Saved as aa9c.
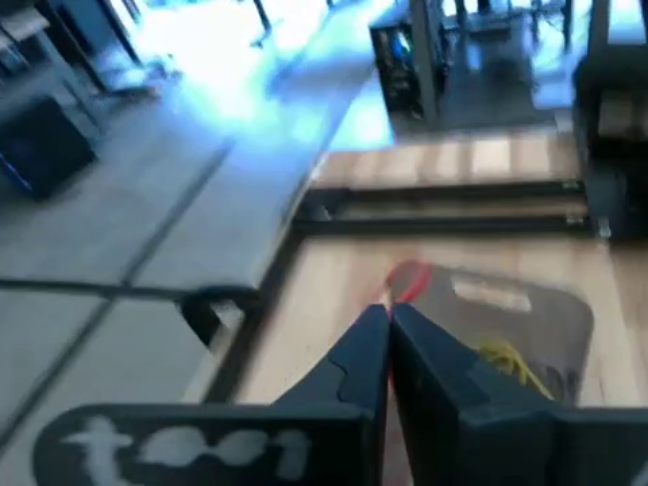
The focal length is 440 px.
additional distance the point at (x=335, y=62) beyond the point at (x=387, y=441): 2.91 m
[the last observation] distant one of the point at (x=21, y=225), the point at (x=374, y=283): The point at (x=21, y=225)
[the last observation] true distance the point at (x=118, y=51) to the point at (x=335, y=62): 2.36 m
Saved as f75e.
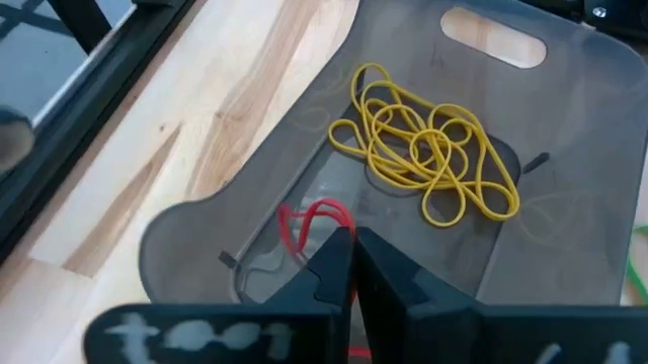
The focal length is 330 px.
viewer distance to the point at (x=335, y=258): 0.08 m
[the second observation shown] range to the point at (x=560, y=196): 0.20 m
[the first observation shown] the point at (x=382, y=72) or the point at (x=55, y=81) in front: The point at (x=382, y=72)
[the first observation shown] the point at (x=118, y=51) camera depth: 4.29 m
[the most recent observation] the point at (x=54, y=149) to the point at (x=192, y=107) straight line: 0.08 m
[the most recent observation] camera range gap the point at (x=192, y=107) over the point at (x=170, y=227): 0.03 m
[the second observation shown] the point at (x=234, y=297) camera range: 0.17 m
